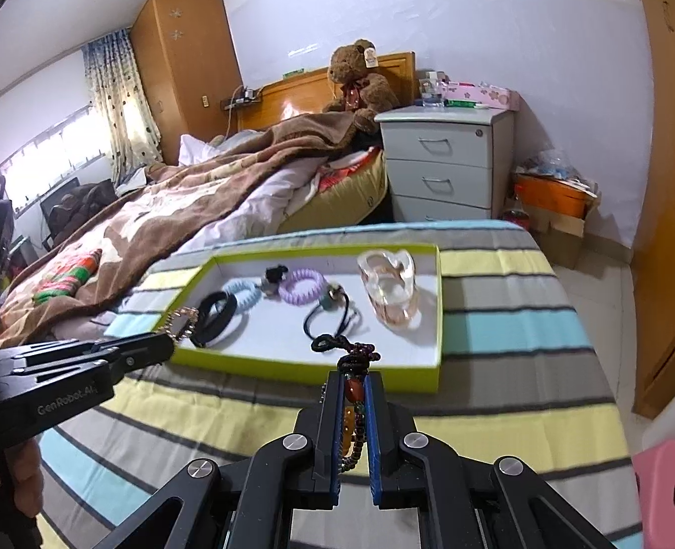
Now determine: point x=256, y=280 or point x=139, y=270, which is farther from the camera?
point x=139, y=270
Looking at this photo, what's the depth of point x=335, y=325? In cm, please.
27.1
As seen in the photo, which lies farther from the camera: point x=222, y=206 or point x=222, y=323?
point x=222, y=206
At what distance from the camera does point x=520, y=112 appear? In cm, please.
97.0
